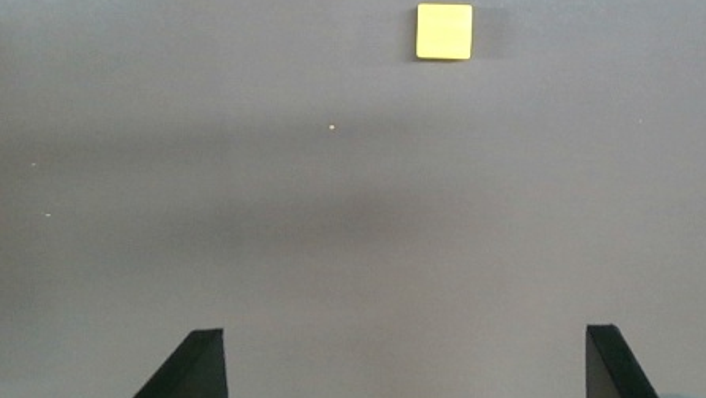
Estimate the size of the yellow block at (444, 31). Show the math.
True size ≈ 4.9 cm
Endpoints: (416, 30), (470, 33)
Apparent size = sqrt((470 - 416)^2 + (33 - 30)^2) = 54 px
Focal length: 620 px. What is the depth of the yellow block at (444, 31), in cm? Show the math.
Distance = focal length * true size / apparent size = 620 * 4.9 / 54 = 56.3 cm
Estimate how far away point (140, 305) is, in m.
0.650
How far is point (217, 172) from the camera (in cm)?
62.8
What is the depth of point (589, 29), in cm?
60.4
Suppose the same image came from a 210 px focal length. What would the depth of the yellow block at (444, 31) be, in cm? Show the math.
Distance = focal length * true size / apparent size = 210 * 4.9 / 54 = 19.1 cm
